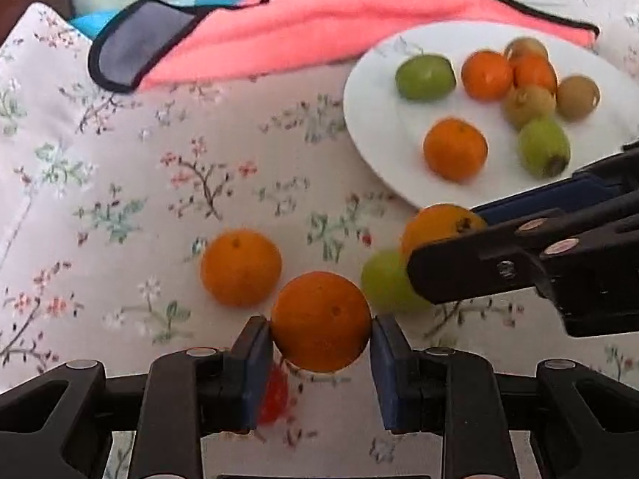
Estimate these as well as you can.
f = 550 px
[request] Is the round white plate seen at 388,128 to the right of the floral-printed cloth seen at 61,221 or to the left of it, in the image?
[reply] right
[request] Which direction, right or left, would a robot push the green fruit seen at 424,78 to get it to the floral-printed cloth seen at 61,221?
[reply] left
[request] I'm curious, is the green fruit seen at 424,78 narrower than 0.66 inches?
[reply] no
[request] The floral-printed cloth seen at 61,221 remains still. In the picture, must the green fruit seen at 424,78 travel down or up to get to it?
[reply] down
